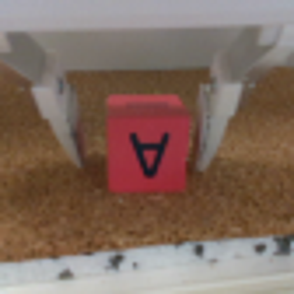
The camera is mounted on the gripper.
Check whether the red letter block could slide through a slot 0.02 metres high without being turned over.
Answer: No.
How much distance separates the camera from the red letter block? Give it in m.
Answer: 0.154 metres.
